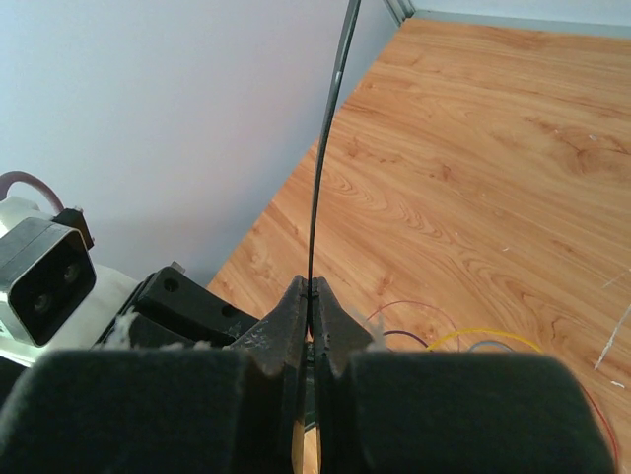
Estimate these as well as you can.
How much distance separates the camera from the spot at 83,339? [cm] It's about 17.7 cm away.
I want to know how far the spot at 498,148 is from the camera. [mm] Estimated at 506 mm.
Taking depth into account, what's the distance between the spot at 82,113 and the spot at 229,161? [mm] ~247 mm
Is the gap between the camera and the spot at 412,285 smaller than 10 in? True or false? False.
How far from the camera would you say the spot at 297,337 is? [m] 0.087 m, roughly.
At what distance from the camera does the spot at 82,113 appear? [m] Its depth is about 0.566 m.
